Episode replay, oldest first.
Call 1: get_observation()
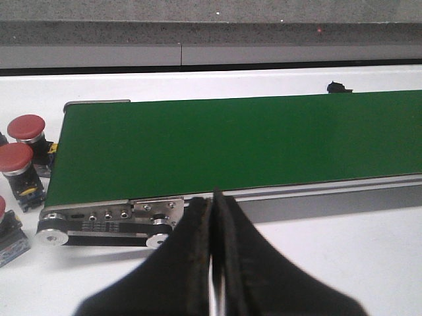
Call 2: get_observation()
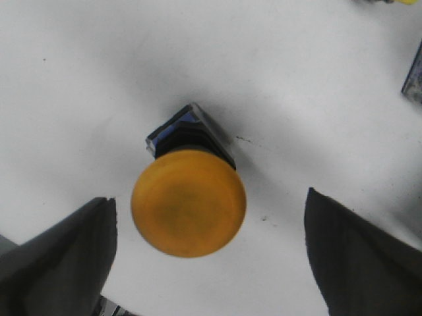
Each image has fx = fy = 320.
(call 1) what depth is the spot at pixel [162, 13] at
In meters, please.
Around 0.535 m.
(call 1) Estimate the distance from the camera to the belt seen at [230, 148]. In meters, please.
Around 0.371 m.
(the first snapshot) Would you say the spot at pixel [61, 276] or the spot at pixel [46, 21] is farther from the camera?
The spot at pixel [46, 21].
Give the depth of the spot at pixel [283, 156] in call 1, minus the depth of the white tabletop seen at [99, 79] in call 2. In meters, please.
0.201 m.
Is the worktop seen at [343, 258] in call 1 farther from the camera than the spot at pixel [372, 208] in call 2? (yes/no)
Yes.
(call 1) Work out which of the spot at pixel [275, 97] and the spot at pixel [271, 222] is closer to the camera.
The spot at pixel [271, 222].
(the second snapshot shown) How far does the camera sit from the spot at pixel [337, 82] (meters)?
Around 0.173 m.
